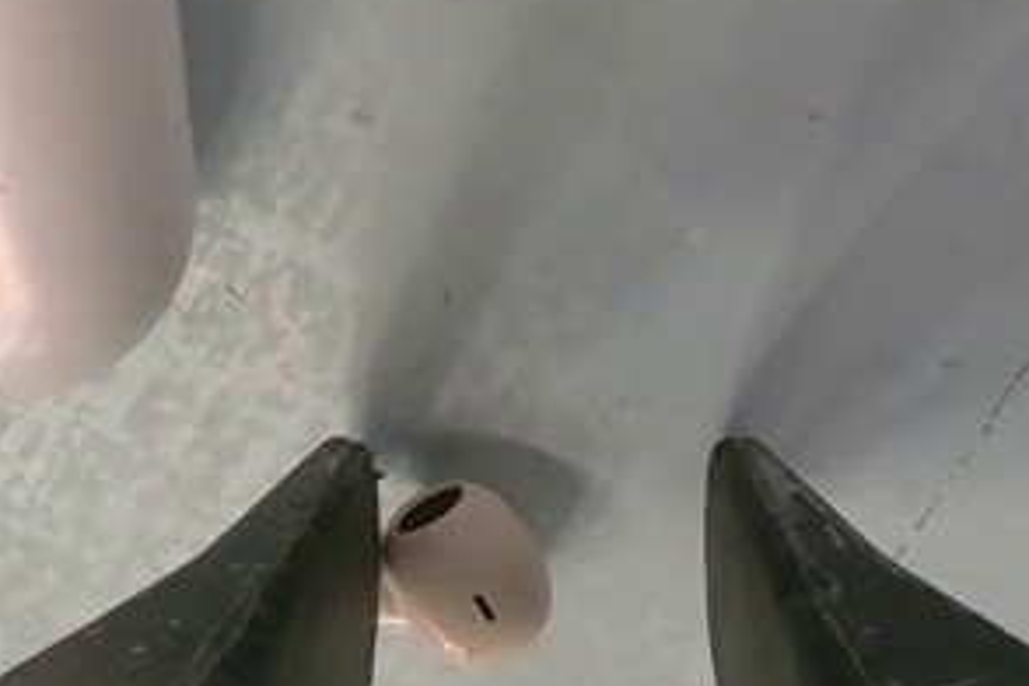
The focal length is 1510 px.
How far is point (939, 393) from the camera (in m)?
0.143
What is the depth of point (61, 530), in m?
0.163
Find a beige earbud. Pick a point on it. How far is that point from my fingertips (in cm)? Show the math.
Where the fingertips would meet: at (533, 467), depth: about 14.9 cm
Beige earbud: at (460, 547), depth: about 14.9 cm
Forward = object depth - fingertip depth = 14.9 - 14.9 = 0.0 cm
Right of the fingertips: about -0.7 cm
Down from the fingertips: about 0.8 cm
Straight-line distance = sqrt(forward^2 + right^2 + down^2) = sqrt(0.0^2 + (-0.7)^2 + 0.8^2) = 1.1 cm
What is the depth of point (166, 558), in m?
0.164
